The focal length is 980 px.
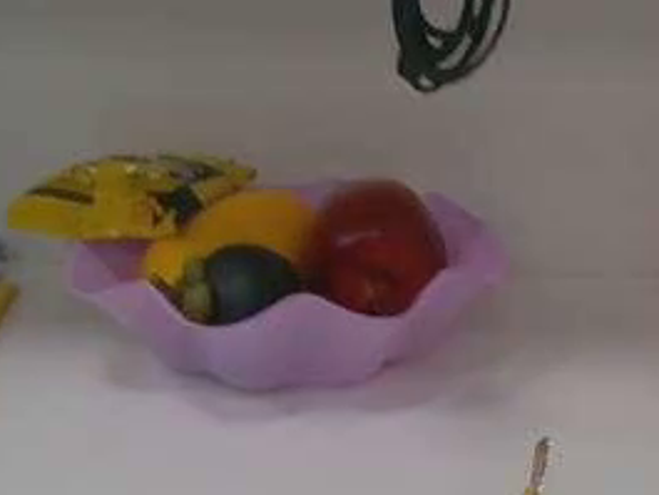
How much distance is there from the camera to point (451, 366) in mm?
476

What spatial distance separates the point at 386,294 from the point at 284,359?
0.080 meters

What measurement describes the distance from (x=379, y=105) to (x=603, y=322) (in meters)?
0.183

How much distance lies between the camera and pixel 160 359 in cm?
49.0

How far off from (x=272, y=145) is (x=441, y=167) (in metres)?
0.102

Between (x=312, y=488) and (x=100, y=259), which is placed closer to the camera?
(x=312, y=488)

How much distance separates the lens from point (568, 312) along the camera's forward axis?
1.776 feet

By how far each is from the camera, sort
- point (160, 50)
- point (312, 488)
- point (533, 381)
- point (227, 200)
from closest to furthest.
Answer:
point (312, 488) < point (533, 381) < point (227, 200) < point (160, 50)

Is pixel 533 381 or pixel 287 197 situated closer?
pixel 533 381

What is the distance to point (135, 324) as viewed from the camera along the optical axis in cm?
45.2

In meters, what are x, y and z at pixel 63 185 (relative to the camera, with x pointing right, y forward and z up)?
(-0.134, 0.529, 0.031)

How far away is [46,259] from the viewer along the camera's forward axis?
24.43 inches

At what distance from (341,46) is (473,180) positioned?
0.362ft

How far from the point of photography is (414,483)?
37.7 centimetres

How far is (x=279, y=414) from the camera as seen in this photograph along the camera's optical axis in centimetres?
43.5

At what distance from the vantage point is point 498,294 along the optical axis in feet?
1.865

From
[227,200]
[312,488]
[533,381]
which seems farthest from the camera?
[227,200]

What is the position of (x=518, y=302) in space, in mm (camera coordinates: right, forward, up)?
(110, 555, -32)

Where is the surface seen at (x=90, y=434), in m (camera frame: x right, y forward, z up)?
(-0.099, 0.423, -0.079)

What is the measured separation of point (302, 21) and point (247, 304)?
20.3cm

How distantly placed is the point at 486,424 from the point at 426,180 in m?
0.212

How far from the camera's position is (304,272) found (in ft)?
1.711
